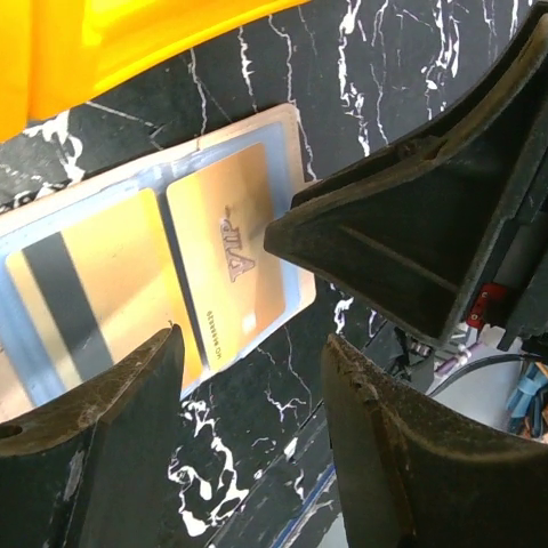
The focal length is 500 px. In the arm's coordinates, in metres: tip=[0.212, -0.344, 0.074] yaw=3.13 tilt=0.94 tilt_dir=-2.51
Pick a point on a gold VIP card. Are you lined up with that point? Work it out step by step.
Gold VIP card: pixel (219, 200)
Spot straight below the gripper: (145, 292)
Error right in the picture ~ 0.038 m
Error up in the picture ~ 0.029 m
Picture right, in the arm's axes = (cos(yaw), sin(yaw)) = (cos(3.13), sin(3.13)) = (-1.000, 0.012)
Picture up, in the arm's axes = (-sin(yaw), cos(yaw)) = (-0.012, -1.000)
Move = error right * picture right + error up * picture up = 0.038 * (-1.000, 0.012) + 0.029 * (-0.012, -1.000) = (-0.038, -0.029) m
Goal = tip + move = (0.212, -0.344) + (-0.038, -0.029) = (0.174, -0.373) m
Distance to move = sqrt((-0.038)**2 + (-0.029)**2) = 0.048 m
Lined up (within 0.02 m)? 0.048 >= 0.02, so no
